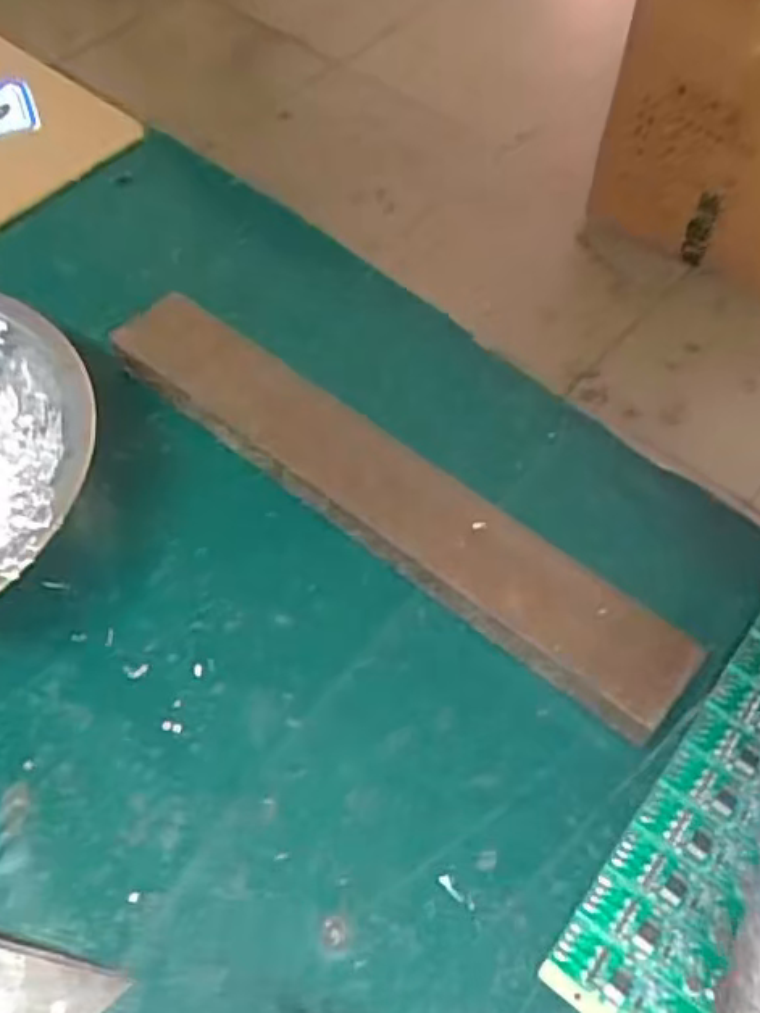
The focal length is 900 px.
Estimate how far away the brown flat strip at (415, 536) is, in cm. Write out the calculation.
Edges: (132, 317), (676, 706)
Physical span ≈ 20.1 cm
Span in the image = √((676 − 132)² + (706 − 317)²) = 669 px
Distance from the camera = focal length × physical span ÷ span in the image = 900 × 20.1 ÷ 669 = 27.0 cm
